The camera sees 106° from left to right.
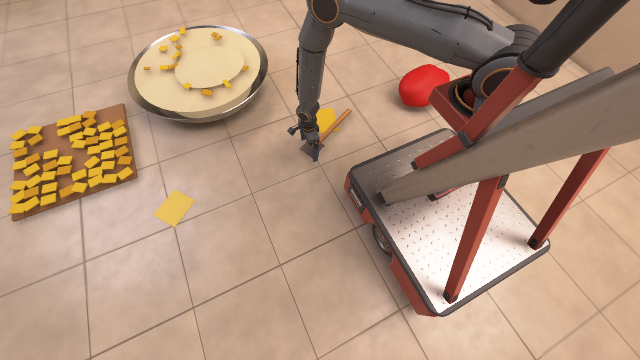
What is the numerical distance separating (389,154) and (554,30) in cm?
73.6

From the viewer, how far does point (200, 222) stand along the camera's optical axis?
3.492ft

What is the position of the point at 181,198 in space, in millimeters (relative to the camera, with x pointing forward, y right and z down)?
(1107, -626, 84)

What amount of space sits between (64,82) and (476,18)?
2.012m

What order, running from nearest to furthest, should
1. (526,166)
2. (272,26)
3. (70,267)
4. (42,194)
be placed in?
(526,166)
(70,267)
(42,194)
(272,26)

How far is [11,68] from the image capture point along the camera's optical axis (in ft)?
4.725

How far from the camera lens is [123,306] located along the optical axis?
3.003 ft

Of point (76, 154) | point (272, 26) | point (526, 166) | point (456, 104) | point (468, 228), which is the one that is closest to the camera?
point (526, 166)

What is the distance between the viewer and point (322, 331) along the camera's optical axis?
89.7cm

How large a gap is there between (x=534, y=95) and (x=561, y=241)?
89.4 centimetres

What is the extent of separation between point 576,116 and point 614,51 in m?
1.927

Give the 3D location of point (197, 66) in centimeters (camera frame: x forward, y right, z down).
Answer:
(126.0, -63.0, -58.4)

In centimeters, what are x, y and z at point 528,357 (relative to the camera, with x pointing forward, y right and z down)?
(87.9, 74.9, 63.8)

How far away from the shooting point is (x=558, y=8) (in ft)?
5.160

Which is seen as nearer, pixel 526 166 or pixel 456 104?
pixel 526 166

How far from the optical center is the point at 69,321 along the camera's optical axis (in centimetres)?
89.0

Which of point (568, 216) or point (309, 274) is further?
point (568, 216)

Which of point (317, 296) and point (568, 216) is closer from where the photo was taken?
point (317, 296)

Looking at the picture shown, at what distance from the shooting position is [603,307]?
0.959 metres

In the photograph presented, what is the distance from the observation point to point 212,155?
1.215 meters

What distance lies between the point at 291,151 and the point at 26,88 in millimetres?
1555

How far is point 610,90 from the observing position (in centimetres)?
26.2

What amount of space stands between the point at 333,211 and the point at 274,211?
26.5 cm
